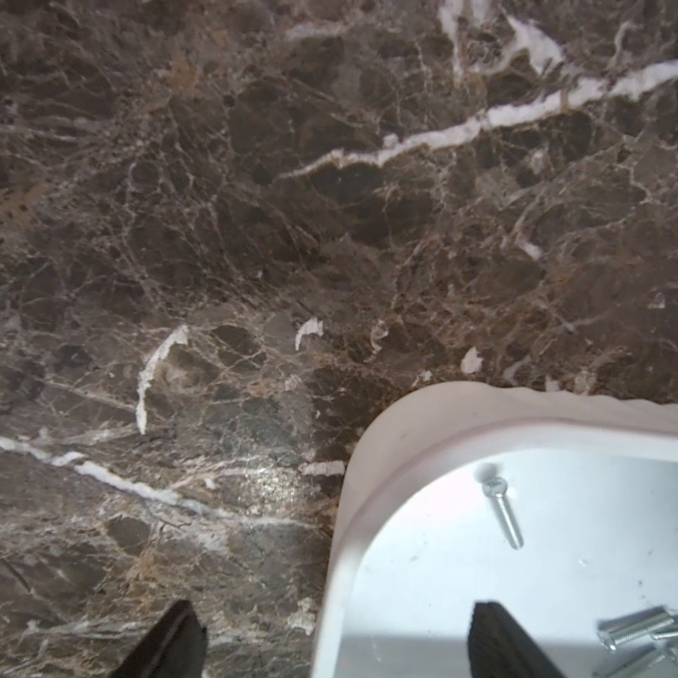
the screw at <493, 487> horizontal side vs hand - right
distance camera to the screw at <493, 487> - 17 centimetres
